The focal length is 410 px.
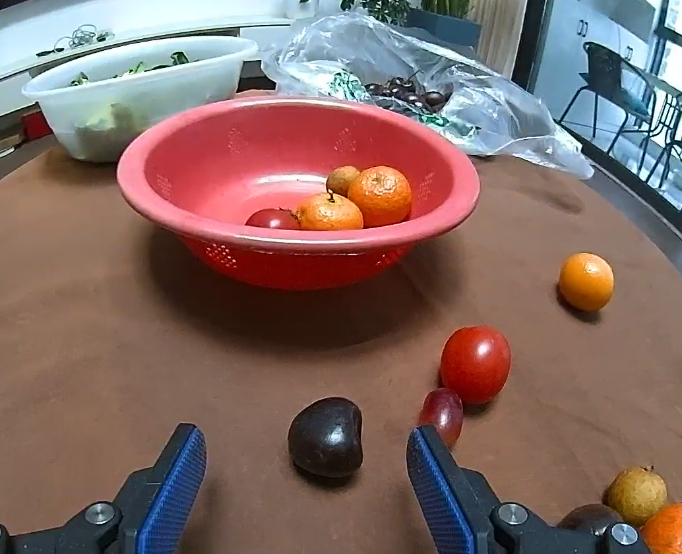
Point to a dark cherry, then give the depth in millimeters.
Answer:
(324, 442), 128 millimeters

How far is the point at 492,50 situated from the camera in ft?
7.109

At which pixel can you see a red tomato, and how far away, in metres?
(475, 363), 0.156 metres

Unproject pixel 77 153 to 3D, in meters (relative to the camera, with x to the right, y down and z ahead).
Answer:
(-0.230, -0.119, 0.298)

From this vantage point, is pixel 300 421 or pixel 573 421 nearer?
pixel 300 421

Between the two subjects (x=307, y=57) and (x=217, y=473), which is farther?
(x=307, y=57)

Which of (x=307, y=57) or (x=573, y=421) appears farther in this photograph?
(x=307, y=57)

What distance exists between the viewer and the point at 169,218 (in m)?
0.151

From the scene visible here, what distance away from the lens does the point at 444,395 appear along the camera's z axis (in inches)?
6.06

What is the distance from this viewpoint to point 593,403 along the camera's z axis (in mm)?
175

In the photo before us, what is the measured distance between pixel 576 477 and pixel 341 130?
265mm

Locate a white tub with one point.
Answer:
[159,78]

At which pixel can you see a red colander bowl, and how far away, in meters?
(212, 170), 0.266 meters

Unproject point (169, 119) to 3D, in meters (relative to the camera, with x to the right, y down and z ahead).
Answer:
(-0.110, -0.108, 0.239)

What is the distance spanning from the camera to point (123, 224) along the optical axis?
24.5cm

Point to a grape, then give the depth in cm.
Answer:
[442,413], 14.7 cm

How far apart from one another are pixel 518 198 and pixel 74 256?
346 millimetres

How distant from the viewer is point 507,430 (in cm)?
16.0

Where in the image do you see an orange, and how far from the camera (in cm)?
(586, 281), 21.4 cm

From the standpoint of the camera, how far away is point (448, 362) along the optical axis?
0.533ft

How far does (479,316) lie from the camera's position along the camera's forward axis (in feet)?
0.696

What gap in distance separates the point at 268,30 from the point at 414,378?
1936mm

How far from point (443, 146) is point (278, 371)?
17.0 centimetres
